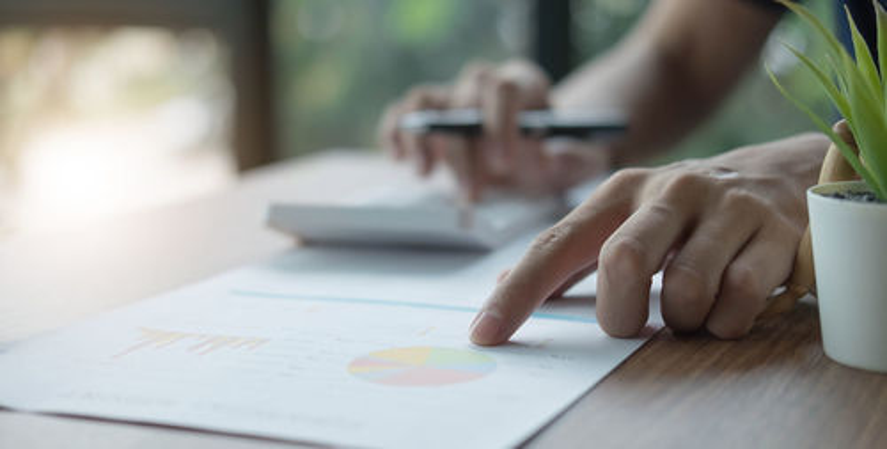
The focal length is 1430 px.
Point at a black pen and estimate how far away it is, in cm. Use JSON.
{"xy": [524, 123], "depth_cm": 83.6}
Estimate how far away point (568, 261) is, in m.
0.526
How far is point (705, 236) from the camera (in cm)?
50.7
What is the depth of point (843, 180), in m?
0.485
